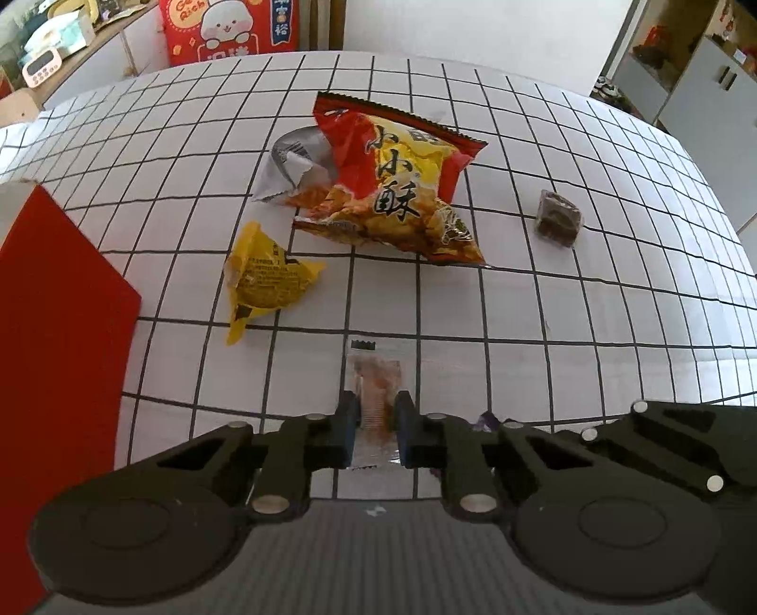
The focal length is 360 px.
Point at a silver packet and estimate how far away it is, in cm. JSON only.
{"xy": [294, 160], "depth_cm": 18.3}
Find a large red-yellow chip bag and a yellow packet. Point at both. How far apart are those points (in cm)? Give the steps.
Large red-yellow chip bag: at (392, 188), depth ≈ 15.3 cm
Yellow packet: at (265, 279), depth ≈ 16.5 cm
Offset across the image ≈ 7.3 cm
Depth offset = 16.5 - 15.3 = 1.2 cm
Total distance = √(offset across the image² + depth offset²) = √(7.3² + 1.2²) = 7.4 cm
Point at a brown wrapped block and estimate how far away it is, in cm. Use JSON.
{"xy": [558, 218], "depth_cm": 20.1}
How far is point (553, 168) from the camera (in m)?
0.255
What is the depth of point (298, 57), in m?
0.309
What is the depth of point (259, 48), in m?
0.637
